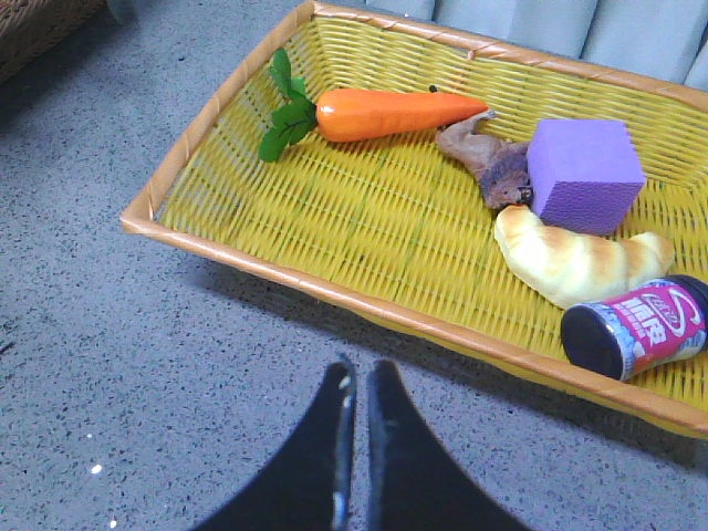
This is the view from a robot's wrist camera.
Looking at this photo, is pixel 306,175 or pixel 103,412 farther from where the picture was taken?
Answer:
pixel 306,175
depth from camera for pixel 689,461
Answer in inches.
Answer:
12.3
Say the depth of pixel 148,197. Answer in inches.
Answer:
12.5
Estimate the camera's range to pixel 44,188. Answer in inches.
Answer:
15.7
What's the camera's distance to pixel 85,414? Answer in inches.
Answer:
11.8
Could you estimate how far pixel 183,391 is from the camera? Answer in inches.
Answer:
12.3
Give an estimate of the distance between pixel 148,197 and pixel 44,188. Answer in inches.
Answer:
5.3
